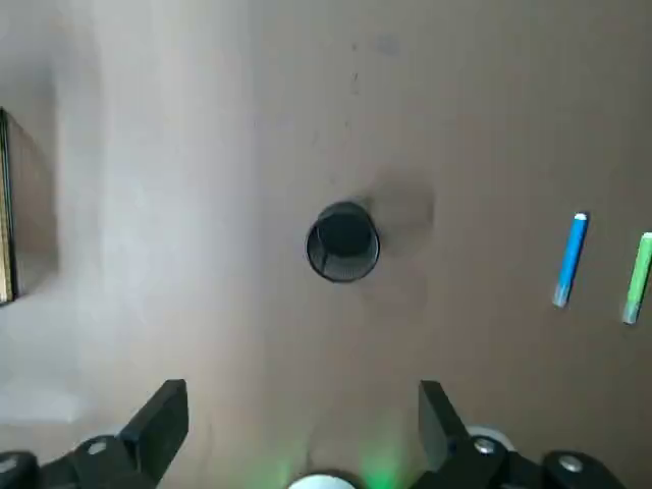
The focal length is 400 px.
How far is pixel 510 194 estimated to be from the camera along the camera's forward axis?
53.6cm

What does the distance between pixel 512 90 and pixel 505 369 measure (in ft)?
1.329

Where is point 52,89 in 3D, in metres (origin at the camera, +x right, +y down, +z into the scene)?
(-0.381, -0.218, 0.542)

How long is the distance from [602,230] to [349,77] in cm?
40.3

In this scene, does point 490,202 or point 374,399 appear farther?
point 374,399

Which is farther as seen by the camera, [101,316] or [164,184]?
[101,316]

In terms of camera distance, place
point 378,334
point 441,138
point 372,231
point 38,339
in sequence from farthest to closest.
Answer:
point 38,339 → point 378,334 → point 441,138 → point 372,231

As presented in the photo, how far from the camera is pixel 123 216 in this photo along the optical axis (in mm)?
582

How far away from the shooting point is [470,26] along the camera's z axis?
487mm

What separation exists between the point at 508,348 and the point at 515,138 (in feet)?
1.017

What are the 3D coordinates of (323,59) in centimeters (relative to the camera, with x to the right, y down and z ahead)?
(-0.5, -24.2, 50.9)

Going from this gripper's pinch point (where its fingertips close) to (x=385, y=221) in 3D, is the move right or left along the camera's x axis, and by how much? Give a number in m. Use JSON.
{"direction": "right", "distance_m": 0.091}

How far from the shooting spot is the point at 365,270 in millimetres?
491

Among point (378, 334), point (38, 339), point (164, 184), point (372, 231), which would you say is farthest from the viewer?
point (38, 339)

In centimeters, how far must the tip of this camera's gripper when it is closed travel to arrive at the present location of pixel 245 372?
52.0

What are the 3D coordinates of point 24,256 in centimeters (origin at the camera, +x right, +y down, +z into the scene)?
(-47.3, 1.6, 61.1)

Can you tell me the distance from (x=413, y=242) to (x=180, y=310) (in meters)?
0.371

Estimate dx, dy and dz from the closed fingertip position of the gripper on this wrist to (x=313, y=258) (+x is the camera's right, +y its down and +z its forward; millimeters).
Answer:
(-9, -40, 340)

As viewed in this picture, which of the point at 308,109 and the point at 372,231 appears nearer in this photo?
the point at 372,231

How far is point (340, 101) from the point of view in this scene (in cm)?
52.0

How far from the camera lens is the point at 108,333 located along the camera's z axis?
63.7 cm

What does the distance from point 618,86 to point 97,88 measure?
68.4 centimetres

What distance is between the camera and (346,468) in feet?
2.209

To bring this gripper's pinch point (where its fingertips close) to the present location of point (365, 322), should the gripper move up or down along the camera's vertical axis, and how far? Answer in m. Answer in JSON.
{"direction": "down", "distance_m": 0.061}

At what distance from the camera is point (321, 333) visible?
61.1 centimetres

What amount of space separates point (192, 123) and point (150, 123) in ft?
0.196

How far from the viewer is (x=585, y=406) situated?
61.1 centimetres
